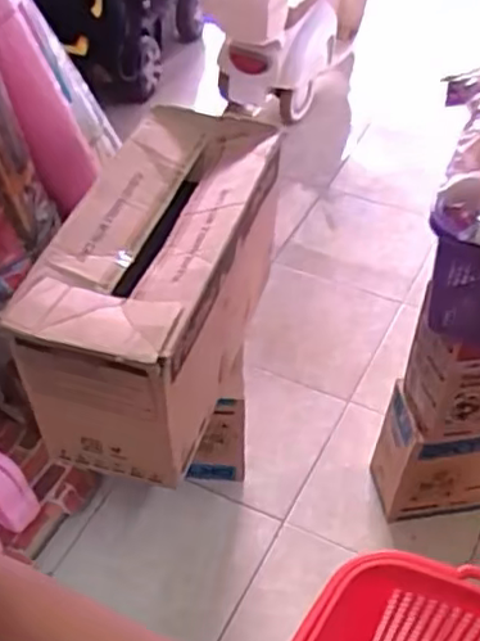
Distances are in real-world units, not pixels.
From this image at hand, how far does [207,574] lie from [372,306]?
87.1cm

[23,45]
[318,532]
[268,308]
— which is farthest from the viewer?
[268,308]

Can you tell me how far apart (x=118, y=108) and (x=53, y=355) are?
5.410 feet

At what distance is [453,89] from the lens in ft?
4.136

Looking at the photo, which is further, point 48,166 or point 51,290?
point 48,166

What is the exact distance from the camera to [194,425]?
1.274 meters

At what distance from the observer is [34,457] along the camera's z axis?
160.4 cm

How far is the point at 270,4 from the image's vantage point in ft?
7.413

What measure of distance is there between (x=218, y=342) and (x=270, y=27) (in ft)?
4.329

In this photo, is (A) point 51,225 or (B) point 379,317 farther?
(B) point 379,317

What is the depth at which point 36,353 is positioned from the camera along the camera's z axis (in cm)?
112.6

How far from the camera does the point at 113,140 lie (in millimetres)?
1673

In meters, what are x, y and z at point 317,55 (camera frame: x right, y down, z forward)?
(0.224, -0.769, 2.436)

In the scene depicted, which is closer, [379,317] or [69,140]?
[69,140]

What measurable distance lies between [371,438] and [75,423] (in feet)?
2.579

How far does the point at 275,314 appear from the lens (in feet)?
6.370

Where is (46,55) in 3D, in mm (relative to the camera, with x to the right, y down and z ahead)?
(-356, -464, 1424)

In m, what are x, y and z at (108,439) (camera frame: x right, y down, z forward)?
(-0.229, 0.208, 1.232)

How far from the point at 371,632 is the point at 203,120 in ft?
3.655

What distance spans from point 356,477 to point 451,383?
447 mm

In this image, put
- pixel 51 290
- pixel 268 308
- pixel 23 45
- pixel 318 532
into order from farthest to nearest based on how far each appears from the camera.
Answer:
pixel 268 308, pixel 318 532, pixel 23 45, pixel 51 290

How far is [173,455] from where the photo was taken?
1213mm

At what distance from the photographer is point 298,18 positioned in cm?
238.1
